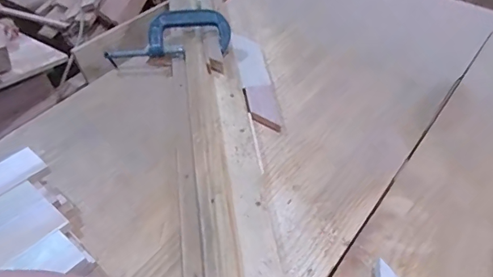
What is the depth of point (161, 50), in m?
0.804
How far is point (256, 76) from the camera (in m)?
0.800
